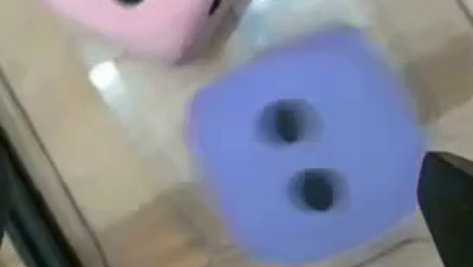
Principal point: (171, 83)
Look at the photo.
What is the position of the purple die in m, measured from the camera along the axes x forward, y right, z down?
(0.206, 0.050, 0.024)
